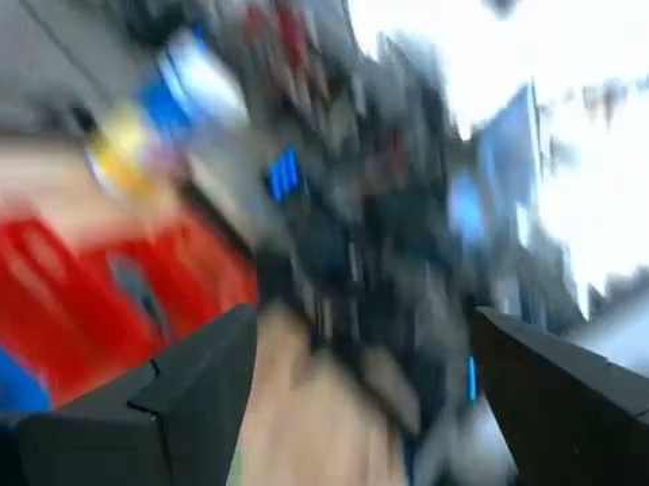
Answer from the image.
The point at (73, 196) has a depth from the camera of 20 inches.
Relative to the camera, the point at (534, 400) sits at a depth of 3 inches.
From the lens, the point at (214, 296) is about 21 inches away.
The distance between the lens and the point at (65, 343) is 14 inches.
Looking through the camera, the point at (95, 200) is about 21 inches away.
